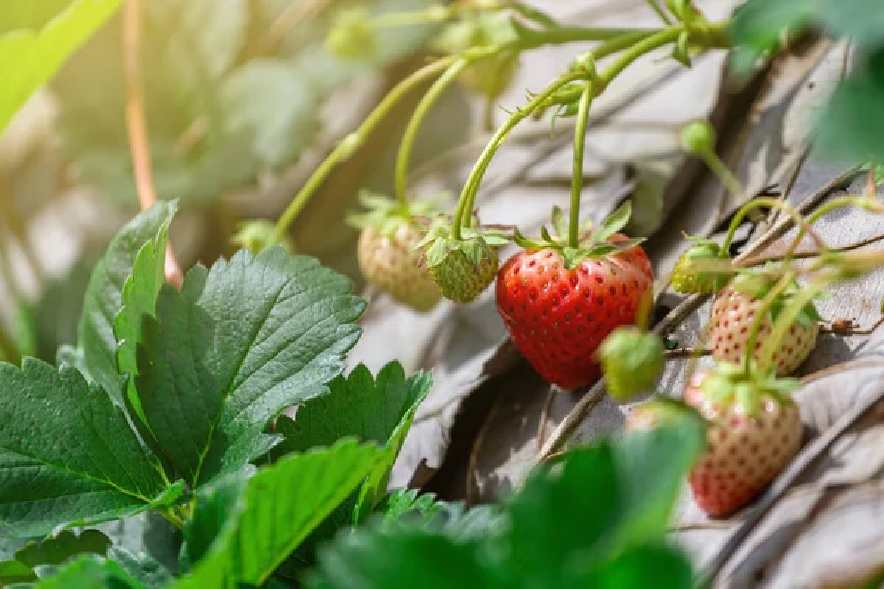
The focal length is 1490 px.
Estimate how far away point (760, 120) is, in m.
0.35
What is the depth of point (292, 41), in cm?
46.4
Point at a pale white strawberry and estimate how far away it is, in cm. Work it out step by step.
Pixel: (741, 436)
Edge pixels: (725, 514), (753, 376)
Size in the image = √((753 − 725)² + (514 − 376)²) = 141 px
Actual size ≈ 2.4 cm
Depth = focal length × actual size / size in the image = 1490 × 2.4 / 141 = 25.4 cm
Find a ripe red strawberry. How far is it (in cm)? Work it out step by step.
Pixel: (570, 305)
Edge pixels: (516, 345), (644, 254)
Size in the image = √((644 − 516)² + (345 − 254)²) = 157 px
Actual size ≈ 3.2 cm
Depth = focal length × actual size / size in the image = 1490 × 3.2 / 157 = 30.4 cm
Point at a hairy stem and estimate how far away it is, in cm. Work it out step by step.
Pixel: (354, 142)
Edge pixels: (274, 237), (447, 58)
Size in the image = √((447 − 274)² + (237 − 58)²) = 249 px
Actual size ≈ 6.0 cm
Depth = focal length × actual size / size in the image = 1490 × 6.0 / 249 = 35.9 cm
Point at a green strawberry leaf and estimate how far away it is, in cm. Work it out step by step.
Pixel: (239, 357)
Edge pixels: (159, 442), (321, 268)
Size in the image = √((321 − 159)² + (442 − 268)²) = 238 px
Actual size ≈ 4.8 cm
Depth = focal length × actual size / size in the image = 1490 × 4.8 / 238 = 30.1 cm
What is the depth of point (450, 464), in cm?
33.2
